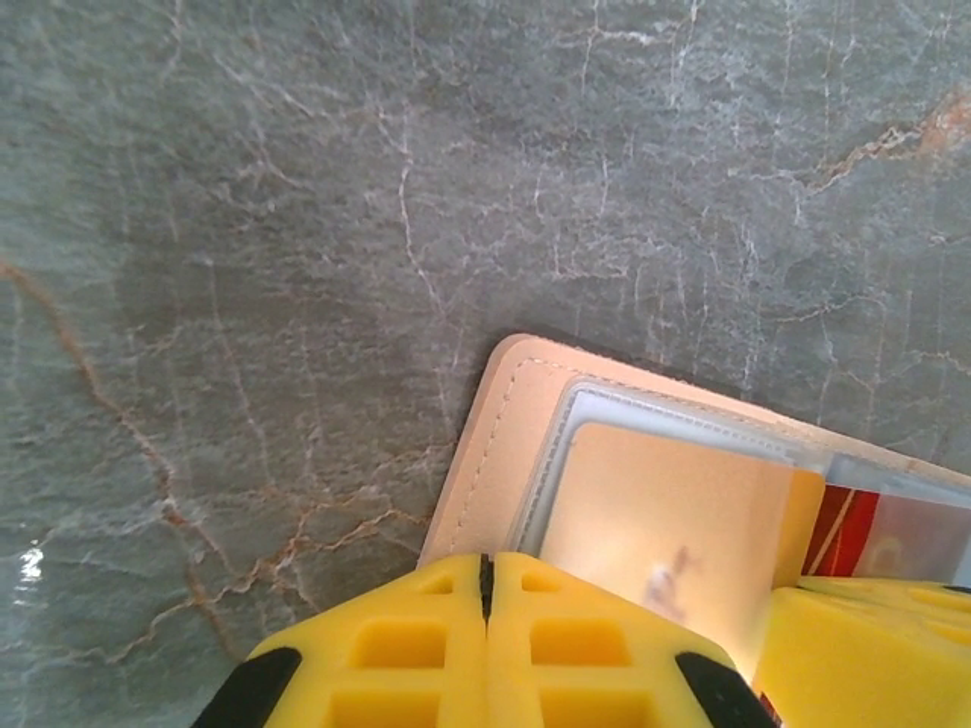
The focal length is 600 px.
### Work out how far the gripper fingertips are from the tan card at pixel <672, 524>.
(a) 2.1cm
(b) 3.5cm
(b) 3.5cm

